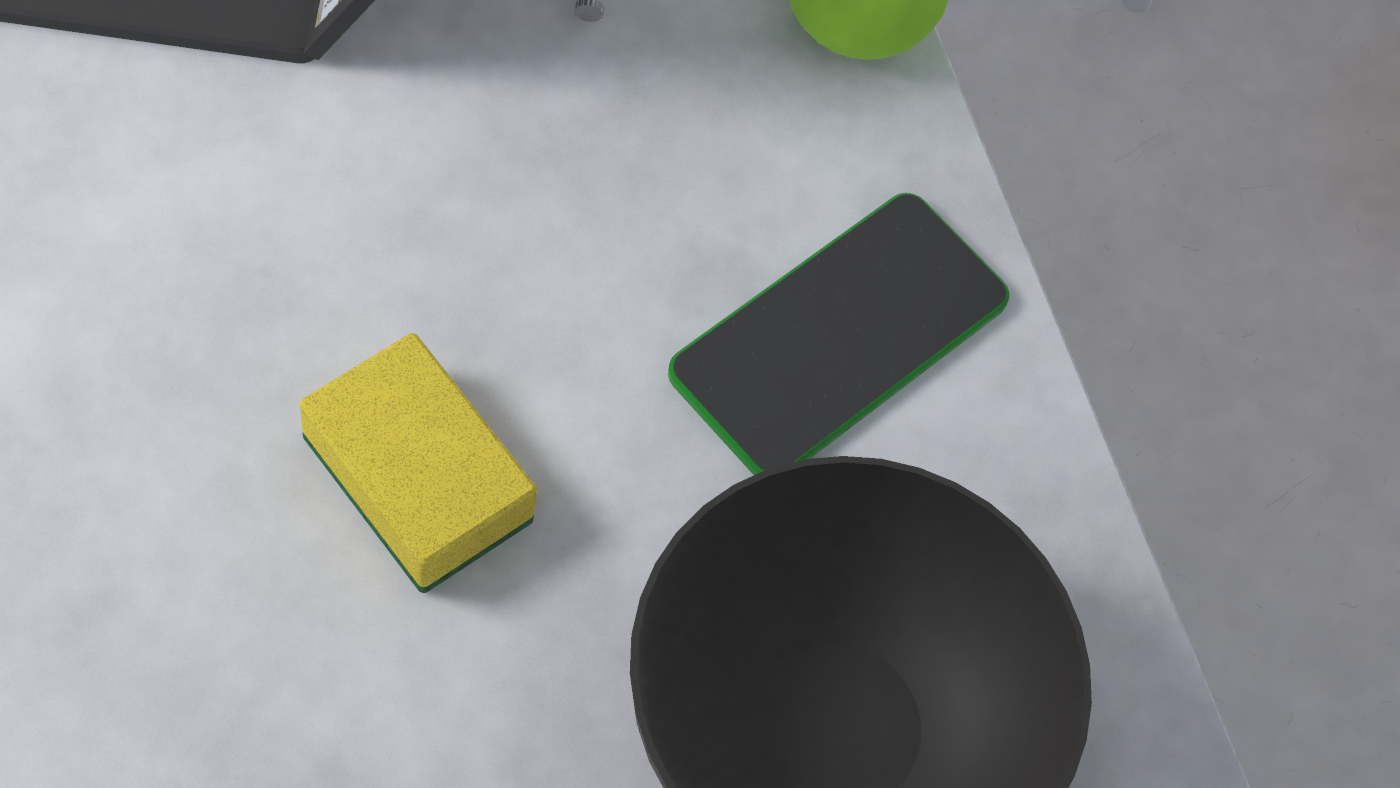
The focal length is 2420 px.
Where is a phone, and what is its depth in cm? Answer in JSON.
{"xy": [838, 334], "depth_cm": 112.0}
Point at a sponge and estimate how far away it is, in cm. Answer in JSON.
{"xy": [418, 462], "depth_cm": 103.8}
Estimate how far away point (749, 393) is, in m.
1.102
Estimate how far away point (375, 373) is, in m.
1.055
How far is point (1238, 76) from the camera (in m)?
2.230
